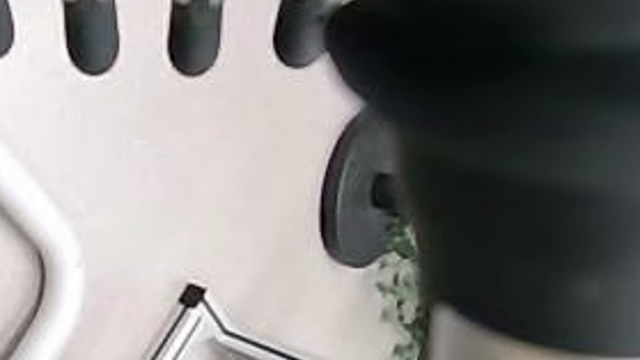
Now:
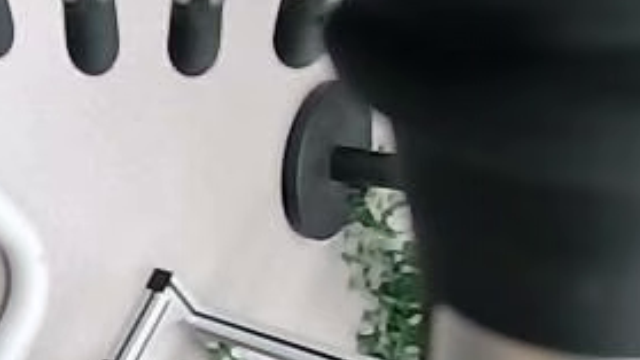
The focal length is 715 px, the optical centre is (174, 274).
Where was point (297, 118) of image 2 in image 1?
[339, 142]
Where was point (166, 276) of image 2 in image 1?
[199, 292]
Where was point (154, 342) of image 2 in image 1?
[183, 359]
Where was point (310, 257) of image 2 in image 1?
[345, 285]
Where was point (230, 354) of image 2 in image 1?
out of view
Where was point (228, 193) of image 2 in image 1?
[265, 212]
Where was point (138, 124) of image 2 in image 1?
[182, 136]
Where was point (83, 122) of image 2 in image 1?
[128, 130]
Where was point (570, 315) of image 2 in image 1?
on the gripper
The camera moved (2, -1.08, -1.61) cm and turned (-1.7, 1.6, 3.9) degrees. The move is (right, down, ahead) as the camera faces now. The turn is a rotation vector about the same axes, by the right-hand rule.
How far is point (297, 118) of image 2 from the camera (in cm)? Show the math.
Same point in image 1: (339, 142)
Lens distortion: small
Corrected for the turn = (339, 142) rotated by (1.7, -1.6, -3.9) degrees = (309, 111)
Parallax in x = 309 - 297 = 12 px
Pixels from centre = 309 - 174 = 135 px
Depth = (focal length · move right - pixels from centre · move ahead) / parallax = (715 · 2 - 135 · (-1.61)) / 12 = (1430 - (-217.35)) / 12 = 1647.35 / 12 = 137.3 cm
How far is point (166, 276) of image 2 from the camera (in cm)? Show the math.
Same point in image 1: (199, 292)
Lens distortion: small
Corrected for the turn = (199, 292) rotated by (1.7, -1.6, -3.9) degrees = (179, 270)
Parallax in x = 179 - 166 = 13 px
Pixels from centre = 179 - 174 = 5 px
Depth = (focal length · move right - pixels from centre · move ahead) / parallax = (715 · 2 - 5 · (-1.61)) / 13 = (1430 - (-8.05)) / 13 = 1438.05 / 13 = 110.6 cm
